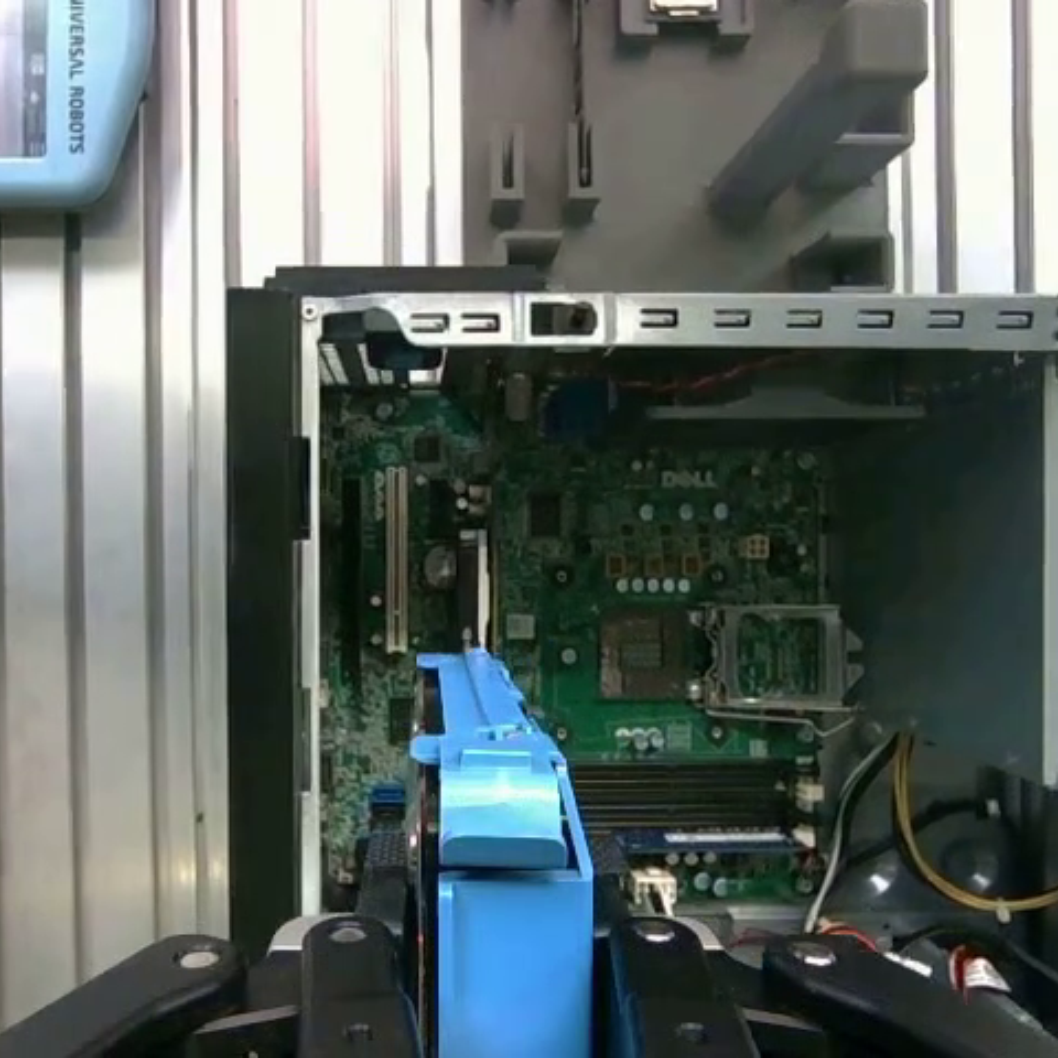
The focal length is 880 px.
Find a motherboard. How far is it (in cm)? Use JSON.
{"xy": [642, 578], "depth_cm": 41.4}
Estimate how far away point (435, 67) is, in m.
0.435
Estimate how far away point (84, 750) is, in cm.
43.2
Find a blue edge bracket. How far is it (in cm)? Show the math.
Position in the image: (514, 858)
Edges: (439, 862), (586, 848)
Size in the image = √((586 - 439)² + (862 - 848)²) = 148 px
Physical size ≈ 2.1 cm
Depth = focal length × physical size / size in the image = 880 × 2.1 / 148 = 12.5 cm
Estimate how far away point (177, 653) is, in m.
0.431
